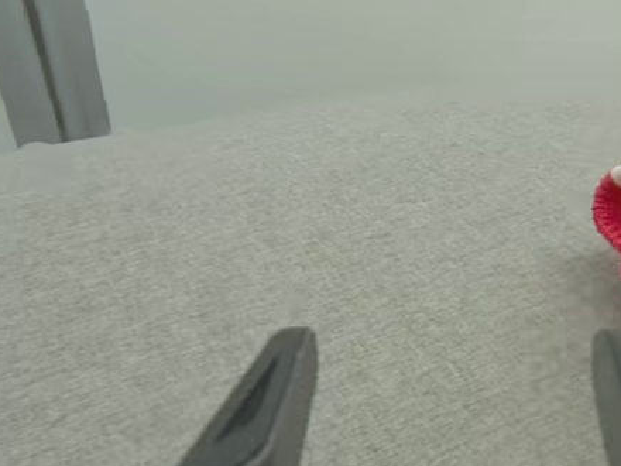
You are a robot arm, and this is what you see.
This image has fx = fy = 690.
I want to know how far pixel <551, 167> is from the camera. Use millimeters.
Around 296mm.

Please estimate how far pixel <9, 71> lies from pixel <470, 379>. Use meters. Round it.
Best guess: 0.52m.

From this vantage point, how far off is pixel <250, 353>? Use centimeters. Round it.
It's roughly 20cm from the lens.

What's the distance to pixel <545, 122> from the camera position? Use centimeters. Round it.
Pixel <545, 122> sits about 35cm away.

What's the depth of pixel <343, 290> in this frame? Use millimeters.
Roughly 223mm.

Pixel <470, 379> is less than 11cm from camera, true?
No.

